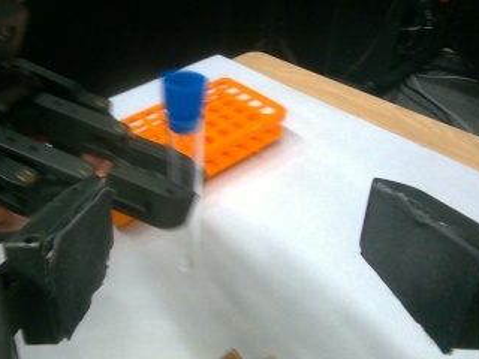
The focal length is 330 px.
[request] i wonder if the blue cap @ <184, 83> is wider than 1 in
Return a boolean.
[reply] false
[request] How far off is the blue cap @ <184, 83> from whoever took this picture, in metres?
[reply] 0.118 m
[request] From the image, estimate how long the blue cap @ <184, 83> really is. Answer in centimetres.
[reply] 2.3 cm
